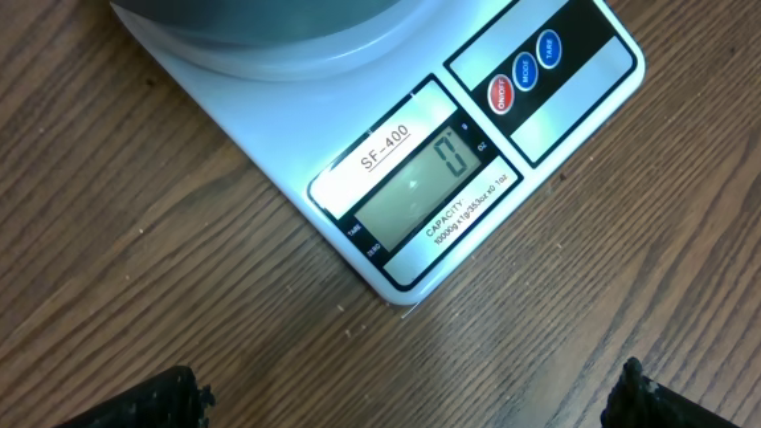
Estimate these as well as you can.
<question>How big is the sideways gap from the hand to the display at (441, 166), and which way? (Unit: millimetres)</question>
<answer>12 mm right.</answer>
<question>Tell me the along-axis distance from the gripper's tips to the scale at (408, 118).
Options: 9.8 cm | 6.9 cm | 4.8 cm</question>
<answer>9.8 cm</answer>
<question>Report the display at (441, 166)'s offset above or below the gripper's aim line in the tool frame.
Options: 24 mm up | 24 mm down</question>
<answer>24 mm up</answer>
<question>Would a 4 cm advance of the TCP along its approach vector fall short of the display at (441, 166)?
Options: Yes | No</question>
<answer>Yes</answer>
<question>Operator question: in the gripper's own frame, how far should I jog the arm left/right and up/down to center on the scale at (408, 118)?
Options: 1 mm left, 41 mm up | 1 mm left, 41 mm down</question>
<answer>1 mm left, 41 mm up</answer>
